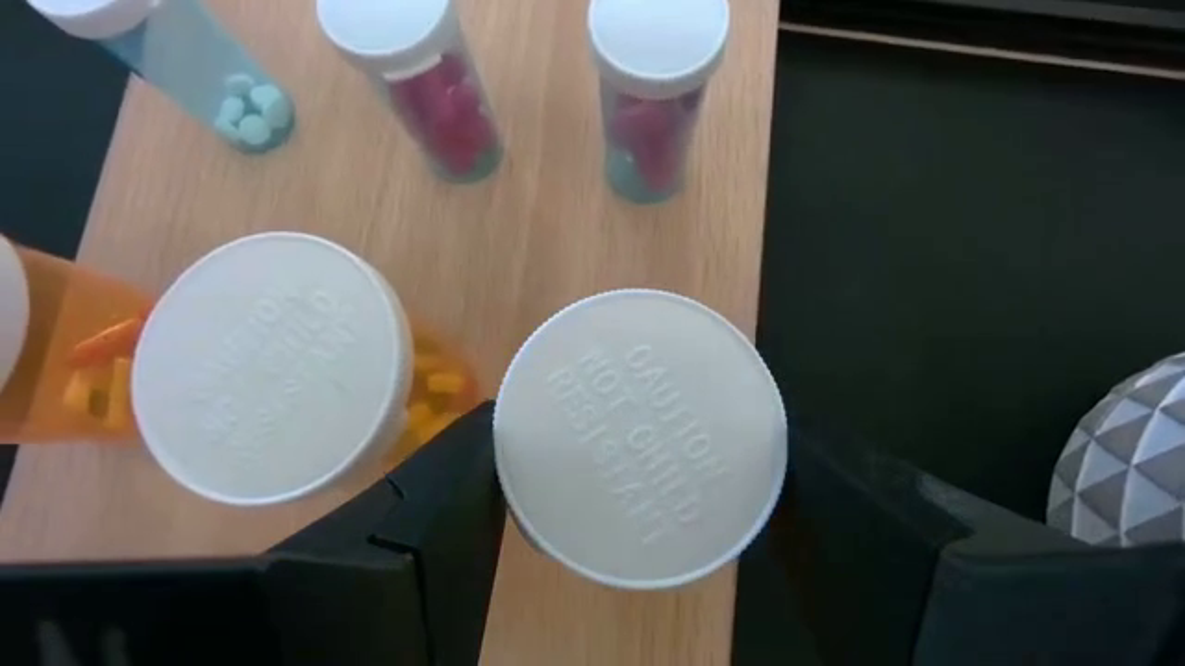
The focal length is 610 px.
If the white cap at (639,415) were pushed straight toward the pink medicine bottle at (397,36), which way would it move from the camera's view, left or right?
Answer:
left
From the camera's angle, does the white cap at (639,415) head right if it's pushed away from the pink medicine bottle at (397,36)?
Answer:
yes
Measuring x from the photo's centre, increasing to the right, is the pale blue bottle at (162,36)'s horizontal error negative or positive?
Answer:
negative
